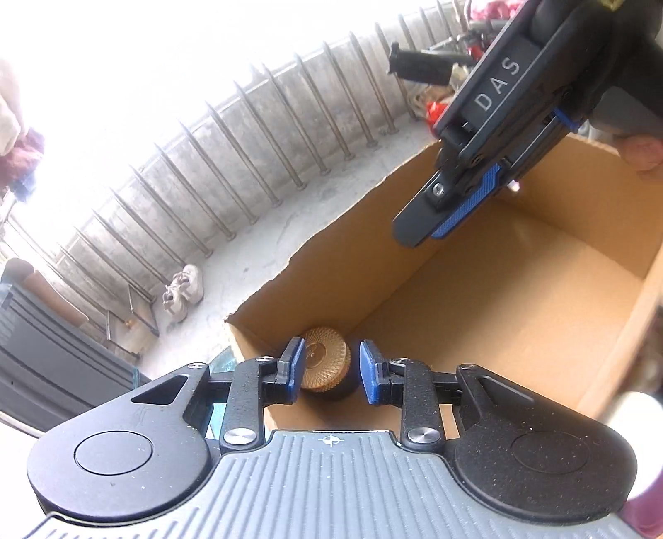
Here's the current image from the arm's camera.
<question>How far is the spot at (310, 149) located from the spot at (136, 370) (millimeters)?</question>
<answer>1282 mm</answer>
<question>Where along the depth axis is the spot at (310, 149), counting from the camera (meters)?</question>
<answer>1.496 m</answer>
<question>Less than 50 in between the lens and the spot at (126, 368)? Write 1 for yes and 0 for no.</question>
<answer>1</answer>
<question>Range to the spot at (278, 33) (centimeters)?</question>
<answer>106.4 cm</answer>
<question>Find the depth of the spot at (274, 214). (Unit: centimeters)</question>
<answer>154.1 cm</answer>
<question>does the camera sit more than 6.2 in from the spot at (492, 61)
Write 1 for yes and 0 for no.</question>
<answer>0</answer>
